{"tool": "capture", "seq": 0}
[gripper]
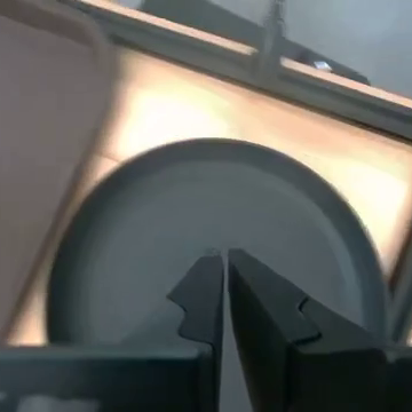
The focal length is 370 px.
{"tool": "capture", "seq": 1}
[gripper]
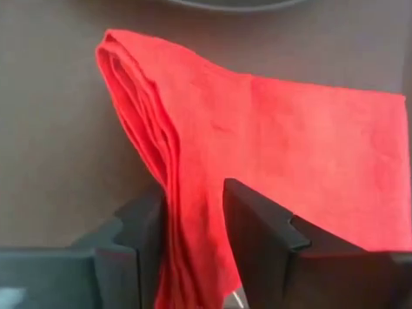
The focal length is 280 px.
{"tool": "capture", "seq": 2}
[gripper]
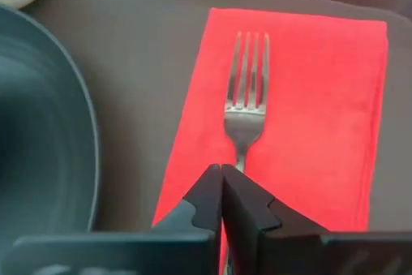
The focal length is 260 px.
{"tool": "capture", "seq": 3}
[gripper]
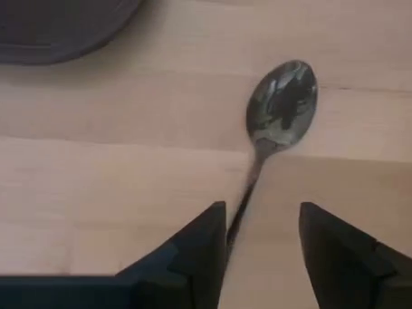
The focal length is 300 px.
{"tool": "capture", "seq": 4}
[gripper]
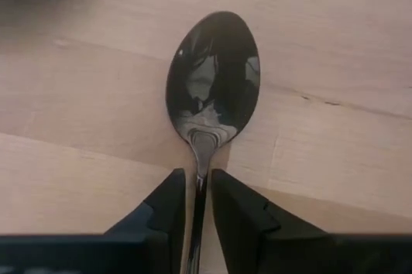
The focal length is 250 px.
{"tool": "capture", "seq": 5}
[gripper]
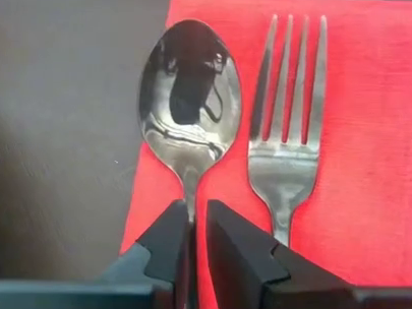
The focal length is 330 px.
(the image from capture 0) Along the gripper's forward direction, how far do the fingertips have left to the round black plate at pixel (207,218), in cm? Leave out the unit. 18
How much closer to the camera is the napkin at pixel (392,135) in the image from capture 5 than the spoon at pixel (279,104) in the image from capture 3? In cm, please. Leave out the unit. 6
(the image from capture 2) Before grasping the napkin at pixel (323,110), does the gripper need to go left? No.
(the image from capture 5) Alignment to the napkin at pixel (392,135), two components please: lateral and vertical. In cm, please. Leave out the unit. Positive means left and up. -7, 3
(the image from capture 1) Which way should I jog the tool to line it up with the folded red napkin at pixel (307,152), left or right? right
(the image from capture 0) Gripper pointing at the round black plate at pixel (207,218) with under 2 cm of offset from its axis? No.
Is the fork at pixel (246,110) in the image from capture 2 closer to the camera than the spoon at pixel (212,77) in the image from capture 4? No.
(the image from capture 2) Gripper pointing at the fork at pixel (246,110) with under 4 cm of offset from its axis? Yes.
